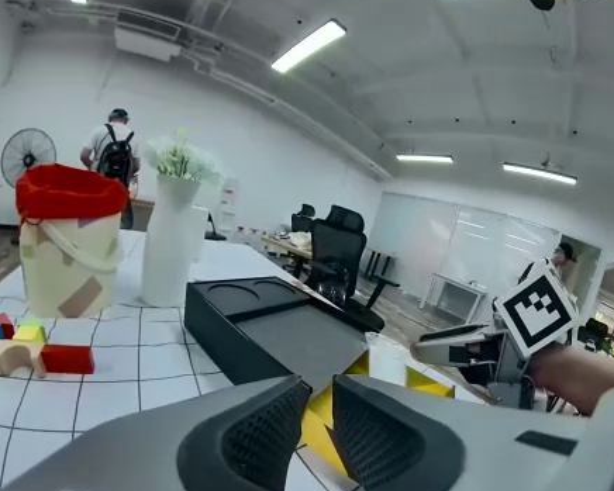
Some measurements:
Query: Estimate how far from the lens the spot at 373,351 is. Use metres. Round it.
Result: About 0.28 metres from the camera.
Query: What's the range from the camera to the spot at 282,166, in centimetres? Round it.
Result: 410 centimetres or so.
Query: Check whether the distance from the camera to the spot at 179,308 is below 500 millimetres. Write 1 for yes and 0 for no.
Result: 1
